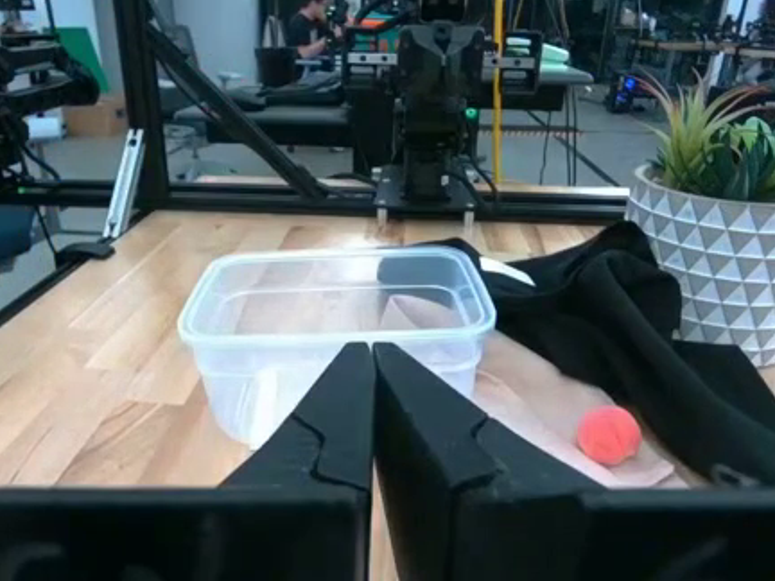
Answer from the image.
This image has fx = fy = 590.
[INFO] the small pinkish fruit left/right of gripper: right
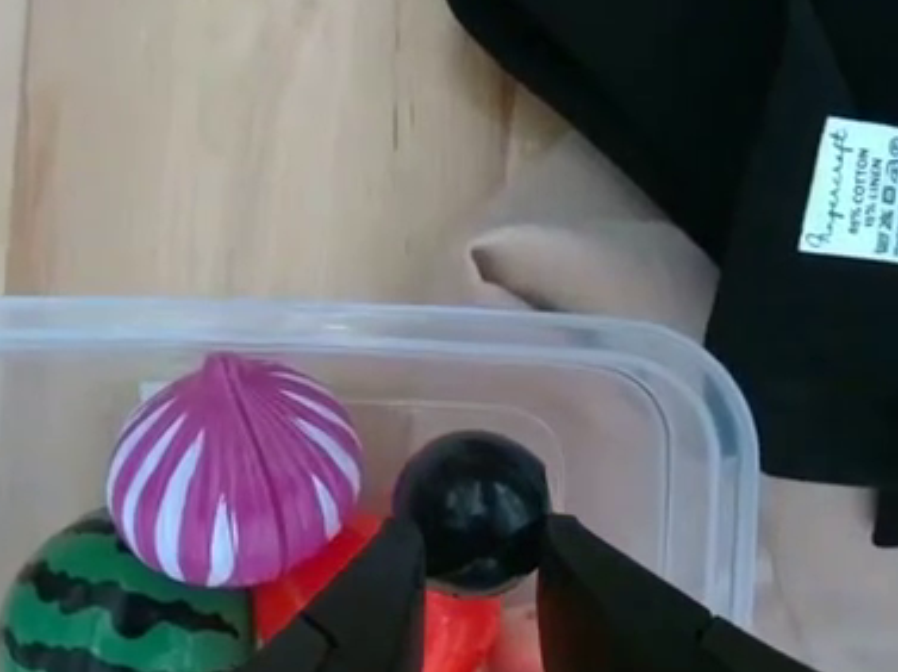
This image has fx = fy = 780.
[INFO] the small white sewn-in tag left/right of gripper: right
